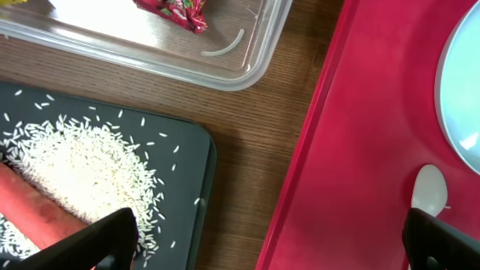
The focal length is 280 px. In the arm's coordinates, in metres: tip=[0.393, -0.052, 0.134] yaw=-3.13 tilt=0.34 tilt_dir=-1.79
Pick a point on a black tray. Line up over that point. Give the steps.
Black tray: at (188, 181)
Spot straight below the gripper: (257, 143)
Gap right in the image ~ -0.059 m
Gap up in the image ~ -0.032 m
Image right, in the arm's axes = (cos(yaw), sin(yaw)) = (cos(-3.13), sin(-3.13)) = (-1.000, -0.012)
Image up, in the arm's axes = (-sin(yaw), cos(yaw)) = (0.012, -1.000)
Move = gap right * image right + gap up * image up = -0.059 * (-1.000, -0.012) + (-0.032) * (0.012, -1.000) = (0.059, 0.033) m
New position = tip + move = (0.393, -0.052) + (0.059, 0.033) = (0.452, -0.019) m
Distance to move = sqrt(0.059**2 + 0.033**2) = 0.068 m
Already lined up (within 0.02 m)? 0.068 >= 0.02, so no
